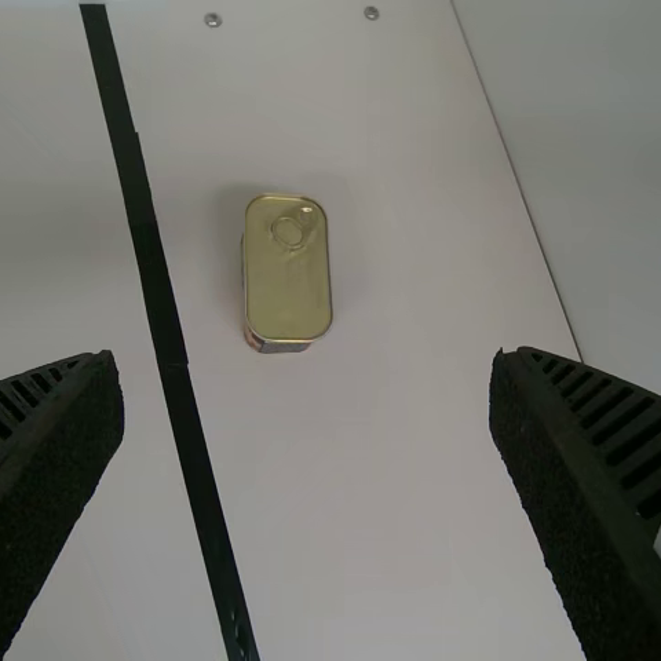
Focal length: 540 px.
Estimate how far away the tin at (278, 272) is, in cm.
34.9
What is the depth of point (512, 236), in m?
0.456
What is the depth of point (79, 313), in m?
0.356
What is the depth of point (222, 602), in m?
0.333
